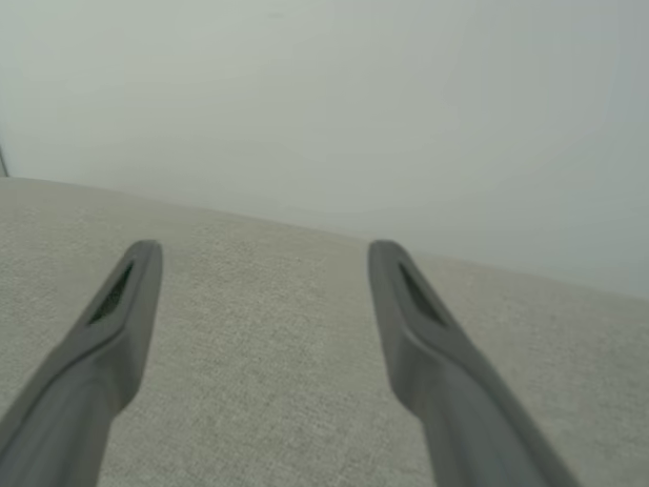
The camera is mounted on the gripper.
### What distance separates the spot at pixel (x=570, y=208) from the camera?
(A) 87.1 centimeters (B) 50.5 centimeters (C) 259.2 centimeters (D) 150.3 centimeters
(B) 50.5 centimeters

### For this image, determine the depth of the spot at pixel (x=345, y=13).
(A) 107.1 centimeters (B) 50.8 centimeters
(B) 50.8 centimeters

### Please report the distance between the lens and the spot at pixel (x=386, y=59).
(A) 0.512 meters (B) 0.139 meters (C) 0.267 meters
(A) 0.512 meters

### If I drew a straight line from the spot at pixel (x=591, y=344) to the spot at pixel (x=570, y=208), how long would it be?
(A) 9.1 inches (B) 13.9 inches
(A) 9.1 inches

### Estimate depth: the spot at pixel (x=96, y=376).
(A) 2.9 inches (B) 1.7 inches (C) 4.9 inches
(A) 2.9 inches

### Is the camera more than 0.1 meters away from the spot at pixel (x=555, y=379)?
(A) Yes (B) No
(A) Yes

